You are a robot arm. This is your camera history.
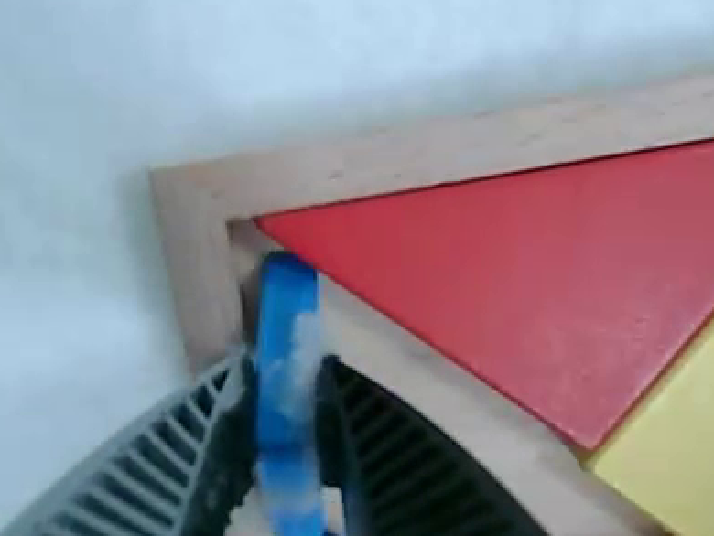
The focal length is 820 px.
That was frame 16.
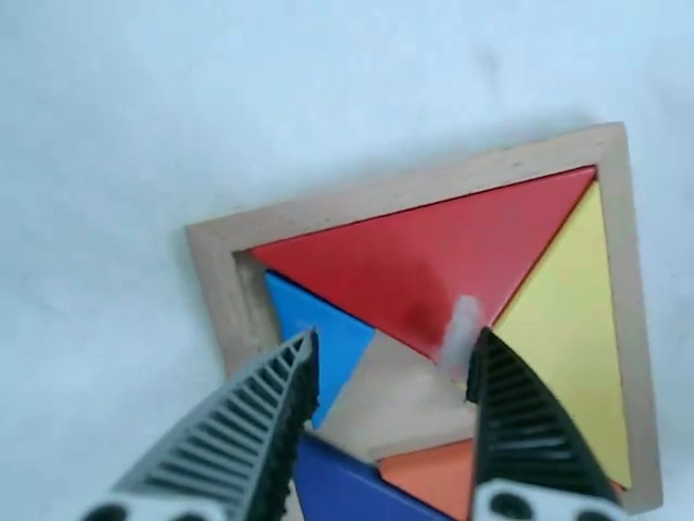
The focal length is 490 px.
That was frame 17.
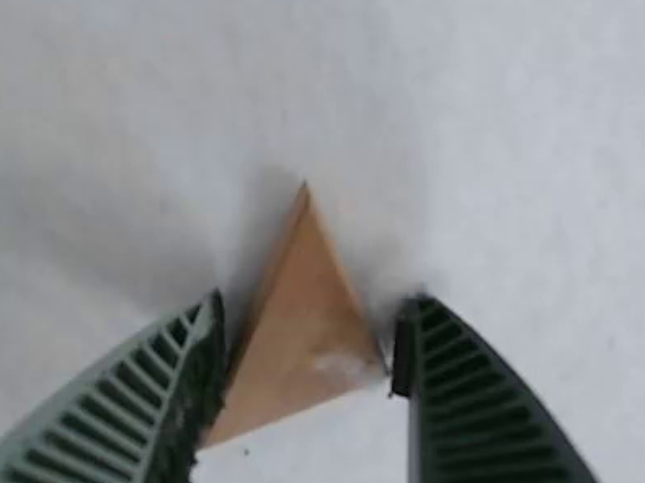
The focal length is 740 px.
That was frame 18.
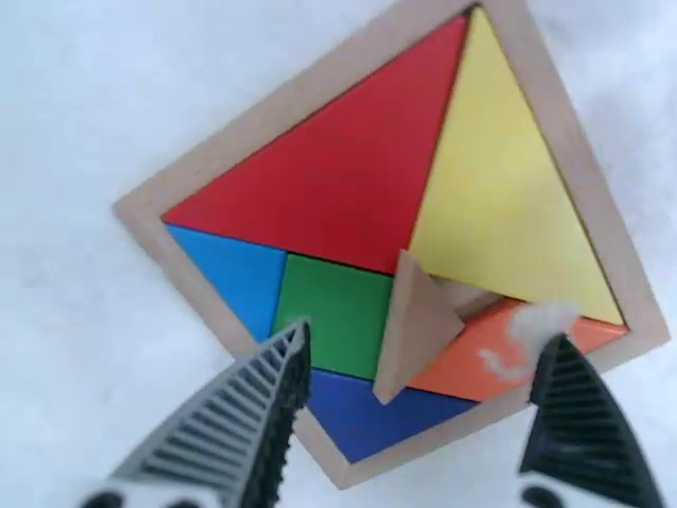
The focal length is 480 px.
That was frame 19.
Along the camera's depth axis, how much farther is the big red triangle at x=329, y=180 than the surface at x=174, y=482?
2 in
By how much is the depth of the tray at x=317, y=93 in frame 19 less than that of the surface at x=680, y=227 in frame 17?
1 in
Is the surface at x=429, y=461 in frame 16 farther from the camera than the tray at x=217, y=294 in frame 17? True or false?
false
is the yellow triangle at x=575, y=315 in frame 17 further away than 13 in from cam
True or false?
false
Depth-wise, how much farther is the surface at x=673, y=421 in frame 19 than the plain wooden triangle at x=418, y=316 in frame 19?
1 in
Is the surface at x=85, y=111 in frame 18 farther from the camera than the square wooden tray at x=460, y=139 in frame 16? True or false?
false
